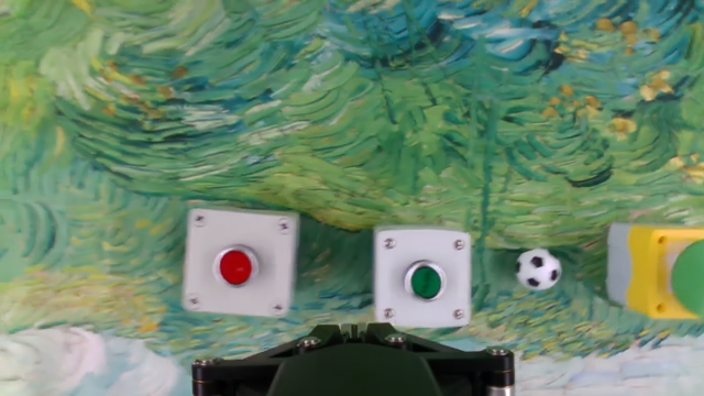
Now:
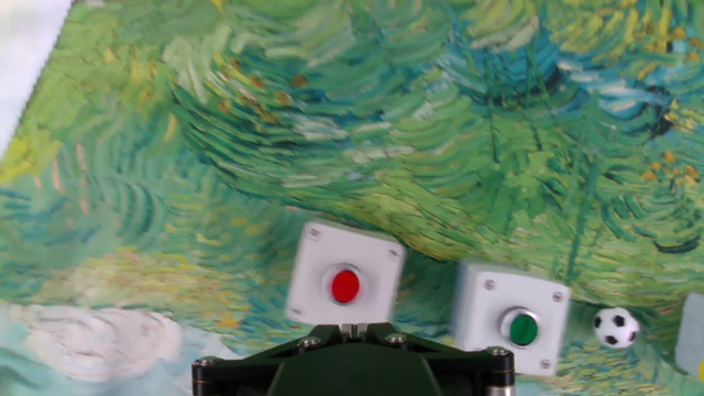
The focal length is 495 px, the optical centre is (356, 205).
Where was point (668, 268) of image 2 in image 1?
[585, 203]
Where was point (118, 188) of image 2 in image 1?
[17, 209]
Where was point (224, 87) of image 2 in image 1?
[106, 90]
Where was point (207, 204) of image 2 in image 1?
[107, 210]
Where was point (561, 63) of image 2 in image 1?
[441, 13]
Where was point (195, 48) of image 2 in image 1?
[70, 57]
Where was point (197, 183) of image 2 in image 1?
[94, 191]
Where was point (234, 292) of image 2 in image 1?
[149, 295]
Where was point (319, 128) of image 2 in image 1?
[208, 116]
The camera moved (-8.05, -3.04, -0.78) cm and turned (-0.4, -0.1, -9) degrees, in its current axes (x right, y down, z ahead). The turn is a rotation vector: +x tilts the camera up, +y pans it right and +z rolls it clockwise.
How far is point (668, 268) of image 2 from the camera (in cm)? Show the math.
In image 1: (585, 203)
Lens distortion: small
With the camera's turn undone = (585, 203) rotated by (0.4, 0.1, 9) degrees = (584, 235)
Shift in x = 584 - 668 = -84 px
Pixels from centre = 584 - 356 = 228 px
Depth = (focal length * move right - pixels from centre * move ahead) / shift = (495 * (-8.05) - 228 * (-0.78)) / (-84) = (-3984.75 - (-177.84)) / (-84) = -3806.91 / (-84) = 45.3 cm
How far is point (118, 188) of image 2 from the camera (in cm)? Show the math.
In image 1: (17, 209)
Lens distortion: small
With the camera's turn undone = (17, 209) rotated by (0.4, 0.1, 9) degrees = (22, 153)
Shift in x = 22 - 118 = -96 px
Pixels from centre = 22 - 356 = -334 px
Depth = (focal length * move right - pixels from centre * move ahead) / shift = (495 * (-8.05) - (-334) * (-0.78)) / (-96) = (-3984.75 - 260.52) / (-96) = -4245.27 / (-96) = 44.2 cm
